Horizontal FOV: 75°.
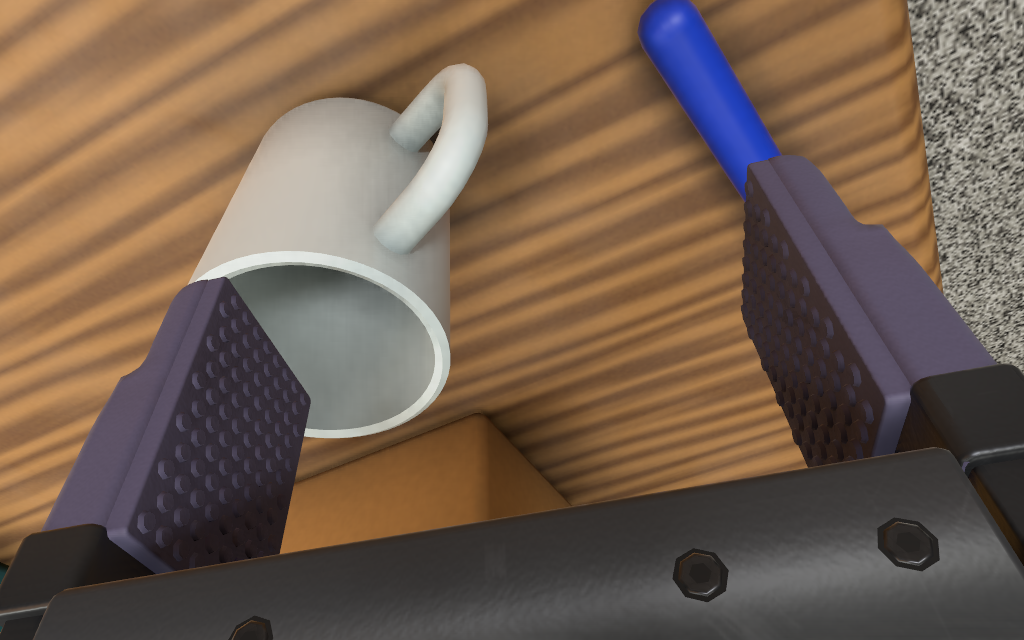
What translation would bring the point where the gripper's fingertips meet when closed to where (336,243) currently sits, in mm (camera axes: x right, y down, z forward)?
(-38, -13, 24)

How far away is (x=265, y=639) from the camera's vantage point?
6.4 centimetres

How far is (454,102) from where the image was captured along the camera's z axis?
15.9 cm

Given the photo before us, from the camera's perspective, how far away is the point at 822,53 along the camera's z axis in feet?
0.693

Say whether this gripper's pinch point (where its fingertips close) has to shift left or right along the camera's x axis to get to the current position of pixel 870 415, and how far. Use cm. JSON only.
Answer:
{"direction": "right", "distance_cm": 4.6}

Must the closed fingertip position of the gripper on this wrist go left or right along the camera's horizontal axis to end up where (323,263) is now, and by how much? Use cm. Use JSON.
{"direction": "left", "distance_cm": 4.0}

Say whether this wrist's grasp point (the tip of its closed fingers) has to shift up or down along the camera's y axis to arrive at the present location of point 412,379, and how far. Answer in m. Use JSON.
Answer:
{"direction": "down", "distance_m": 0.022}

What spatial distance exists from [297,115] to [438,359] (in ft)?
0.300

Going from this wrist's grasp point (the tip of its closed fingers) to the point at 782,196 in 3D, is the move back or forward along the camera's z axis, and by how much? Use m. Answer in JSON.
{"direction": "back", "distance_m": 0.027}

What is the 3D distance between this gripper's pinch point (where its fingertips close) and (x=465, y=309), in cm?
15.0

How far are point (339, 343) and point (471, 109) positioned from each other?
9.7 centimetres

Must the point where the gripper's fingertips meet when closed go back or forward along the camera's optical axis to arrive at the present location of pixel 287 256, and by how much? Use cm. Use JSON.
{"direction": "forward", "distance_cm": 1.9}

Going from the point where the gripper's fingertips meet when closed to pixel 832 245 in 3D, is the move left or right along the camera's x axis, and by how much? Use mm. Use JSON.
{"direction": "right", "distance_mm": 48}

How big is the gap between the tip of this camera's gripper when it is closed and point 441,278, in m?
0.053

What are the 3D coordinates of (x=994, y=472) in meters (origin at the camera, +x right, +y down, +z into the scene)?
(0.049, 0.015, 0.067)

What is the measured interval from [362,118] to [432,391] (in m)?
0.086

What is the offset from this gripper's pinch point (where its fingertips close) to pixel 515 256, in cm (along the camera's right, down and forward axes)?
(0.4, -2.0, 13.1)

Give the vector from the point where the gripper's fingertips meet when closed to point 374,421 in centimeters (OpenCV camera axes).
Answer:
(-3.8, 3.4, 6.4)

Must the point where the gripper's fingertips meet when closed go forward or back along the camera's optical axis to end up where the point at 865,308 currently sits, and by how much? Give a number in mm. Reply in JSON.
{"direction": "back", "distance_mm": 47}

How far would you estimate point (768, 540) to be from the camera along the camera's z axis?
0.060m
